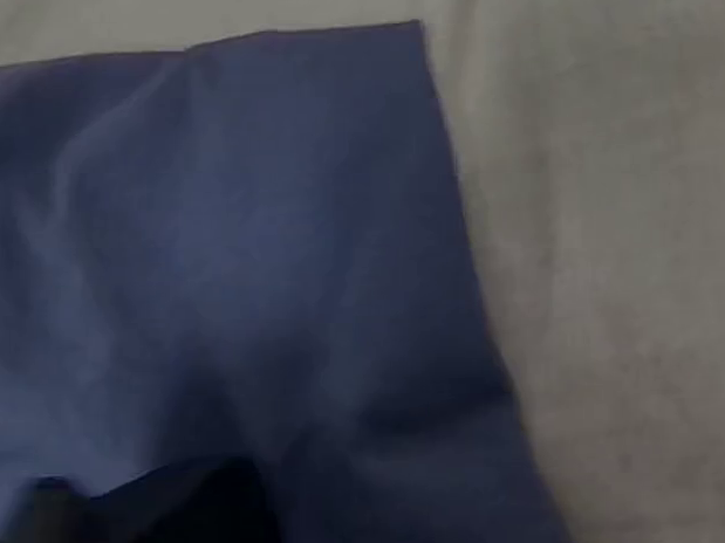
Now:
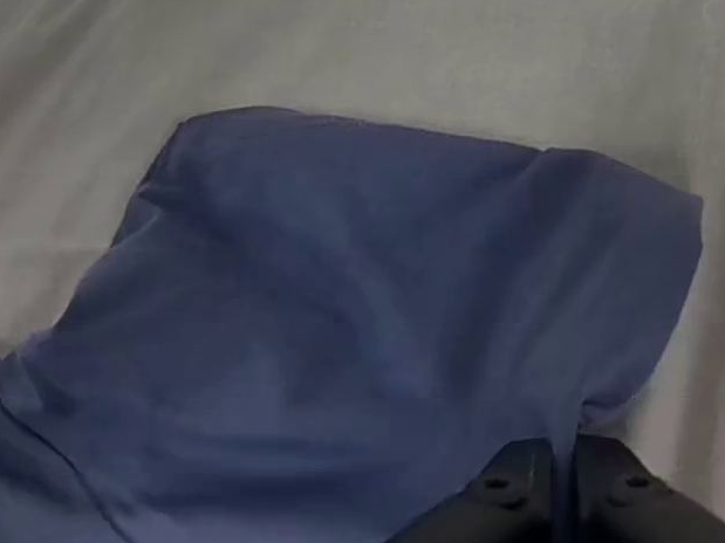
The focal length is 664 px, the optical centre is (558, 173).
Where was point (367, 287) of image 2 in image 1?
[28, 289]
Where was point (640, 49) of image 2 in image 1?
out of view
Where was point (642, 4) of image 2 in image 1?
out of view
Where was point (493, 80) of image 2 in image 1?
out of view
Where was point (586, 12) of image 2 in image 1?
out of view
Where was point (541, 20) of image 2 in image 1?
out of view
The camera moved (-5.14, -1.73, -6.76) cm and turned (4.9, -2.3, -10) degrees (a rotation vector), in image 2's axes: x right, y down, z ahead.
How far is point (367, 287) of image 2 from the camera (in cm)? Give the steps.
Match in image 1: (28, 289)
Lens distortion: too large to triangulate
Estimated depth: about 17.3 cm
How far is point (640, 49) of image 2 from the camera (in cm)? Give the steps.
Match in image 1: out of view, so can't triangulate
Estimated depth: about 21.7 cm
